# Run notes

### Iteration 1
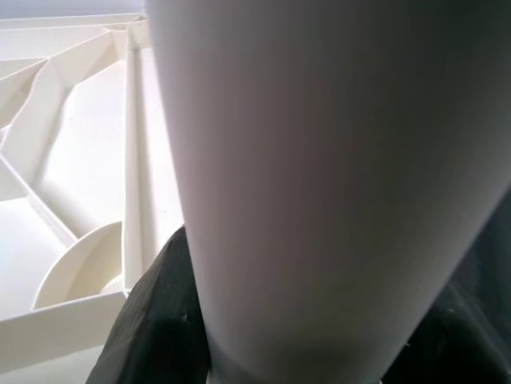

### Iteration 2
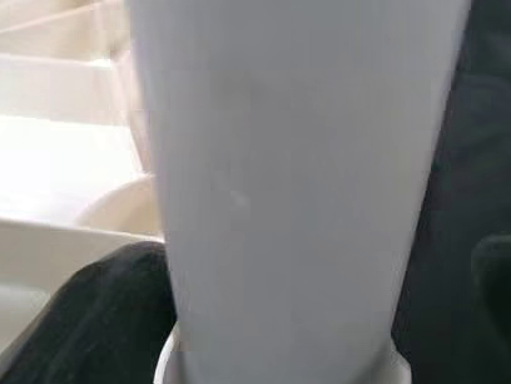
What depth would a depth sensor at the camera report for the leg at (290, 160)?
5.6 centimeters
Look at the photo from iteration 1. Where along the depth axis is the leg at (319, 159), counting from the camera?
4.7 centimeters
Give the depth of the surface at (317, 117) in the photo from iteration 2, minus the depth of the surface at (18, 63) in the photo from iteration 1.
-21.6 centimeters
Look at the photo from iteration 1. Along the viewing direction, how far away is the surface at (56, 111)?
23.4 centimeters
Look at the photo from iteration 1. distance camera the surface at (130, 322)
5.7 centimeters
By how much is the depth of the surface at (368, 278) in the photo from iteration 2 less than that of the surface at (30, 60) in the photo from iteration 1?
22.0 centimeters
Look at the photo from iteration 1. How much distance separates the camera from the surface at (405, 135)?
4.4 centimeters
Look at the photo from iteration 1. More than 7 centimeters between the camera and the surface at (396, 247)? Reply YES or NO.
NO
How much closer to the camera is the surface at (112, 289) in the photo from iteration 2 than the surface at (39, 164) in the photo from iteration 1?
11.0 centimeters
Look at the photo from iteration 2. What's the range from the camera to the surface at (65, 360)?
6.2 centimeters
